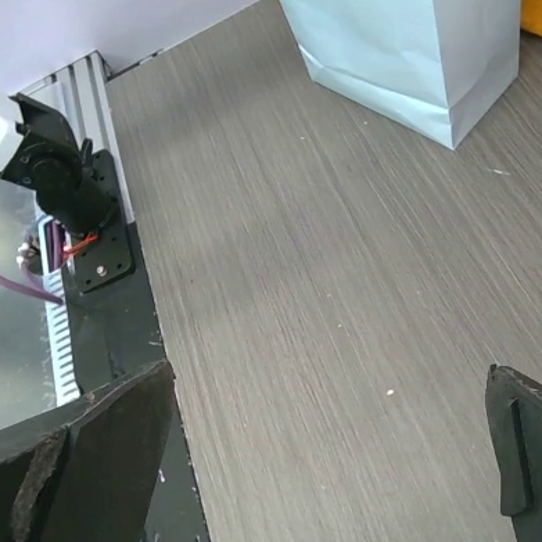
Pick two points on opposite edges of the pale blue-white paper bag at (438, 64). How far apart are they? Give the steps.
Physical span ~ 22.4 cm
Edges: (307, 64), (517, 64)
Apparent span = 517 - 307 = 210 px
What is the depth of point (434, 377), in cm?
46.2
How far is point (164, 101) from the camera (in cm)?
70.5
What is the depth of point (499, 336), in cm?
46.1
